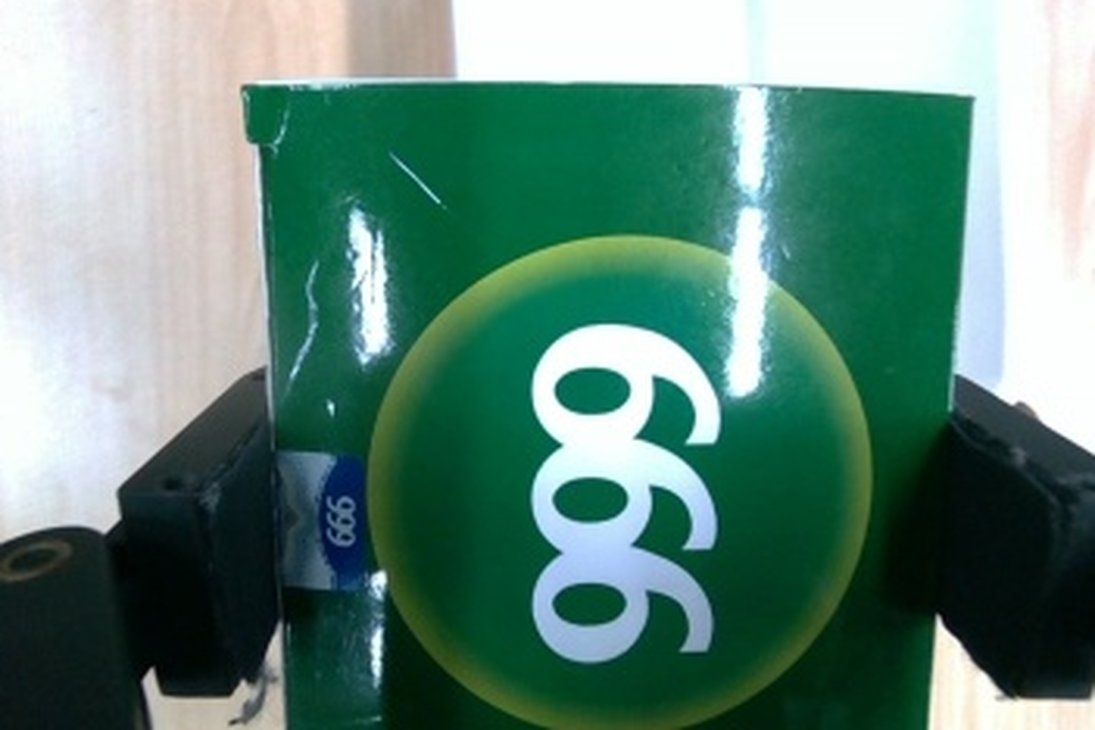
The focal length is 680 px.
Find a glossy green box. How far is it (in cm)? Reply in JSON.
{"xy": [616, 279], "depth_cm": 7.3}
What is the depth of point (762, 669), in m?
0.08
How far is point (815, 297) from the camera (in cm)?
7.4
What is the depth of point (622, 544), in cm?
7.7
